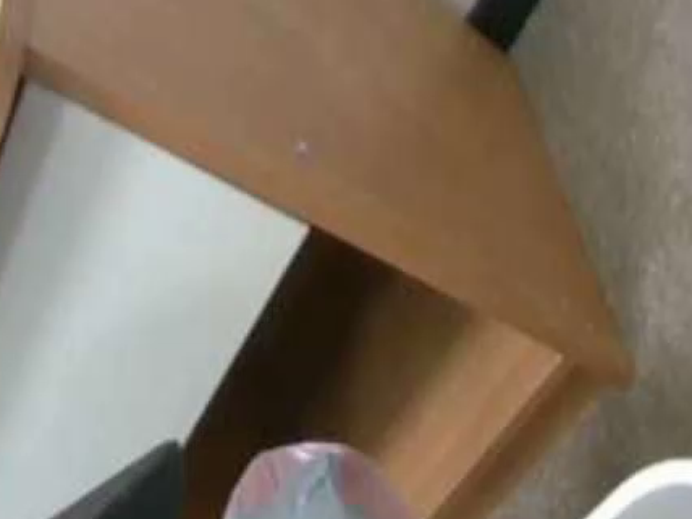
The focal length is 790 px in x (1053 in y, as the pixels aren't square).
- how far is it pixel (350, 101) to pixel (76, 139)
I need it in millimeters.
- 194 mm.
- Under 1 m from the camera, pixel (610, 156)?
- Yes.
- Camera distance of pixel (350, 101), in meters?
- 0.530 m.
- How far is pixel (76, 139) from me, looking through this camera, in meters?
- 0.387 m.
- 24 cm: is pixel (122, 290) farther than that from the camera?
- Yes.
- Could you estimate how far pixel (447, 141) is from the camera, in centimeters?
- 59.2 cm.
